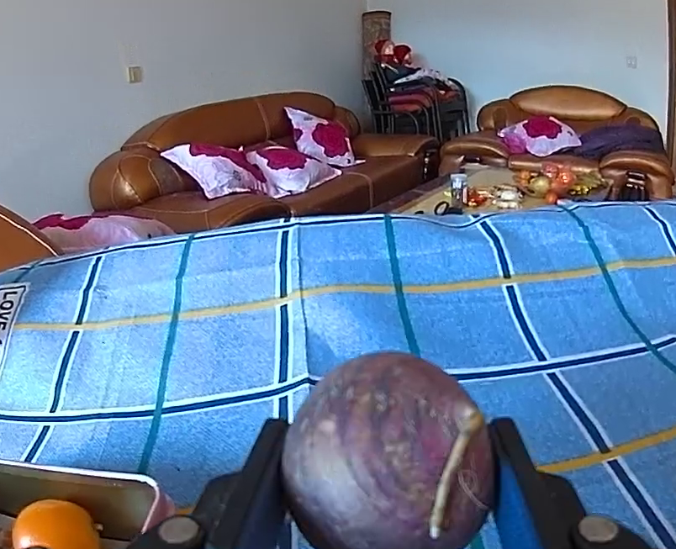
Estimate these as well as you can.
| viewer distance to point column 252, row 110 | 2931 millimetres. |
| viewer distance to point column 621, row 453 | 209 millimetres. |
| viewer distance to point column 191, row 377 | 300 millimetres. |
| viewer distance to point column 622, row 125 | 2996 millimetres. |
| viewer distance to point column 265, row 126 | 2924 millimetres. |
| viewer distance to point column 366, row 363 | 104 millimetres. |
